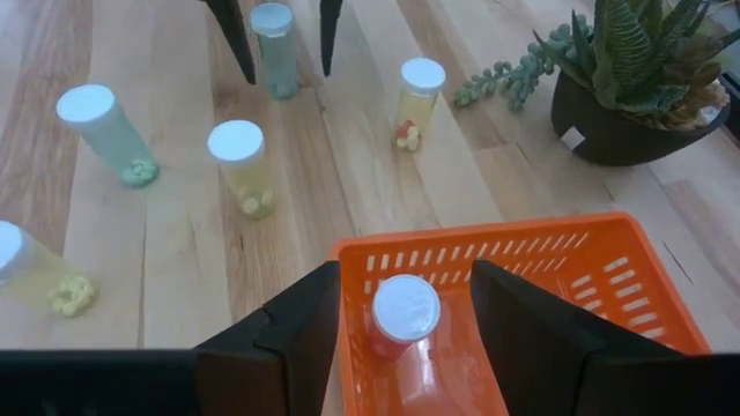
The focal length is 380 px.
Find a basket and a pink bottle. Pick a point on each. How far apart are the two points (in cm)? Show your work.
Basket: pixel (584, 255), depth ≈ 20.4 cm
Pink bottle: pixel (407, 299), depth ≈ 14.8 cm
Difference in the image plane ≈ 10.3 cm
Depth difference = 20.4 - 14.8 = 5.6 cm
Straight-line distance = √(difference in the image plane² + depth difference²) = √(10.3² + 5.6²) = 11.7 cm
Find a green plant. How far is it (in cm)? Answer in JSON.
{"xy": [626, 57], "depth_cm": 20.2}
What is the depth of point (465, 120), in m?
0.288
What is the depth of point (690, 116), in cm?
21.3
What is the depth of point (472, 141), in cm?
27.8
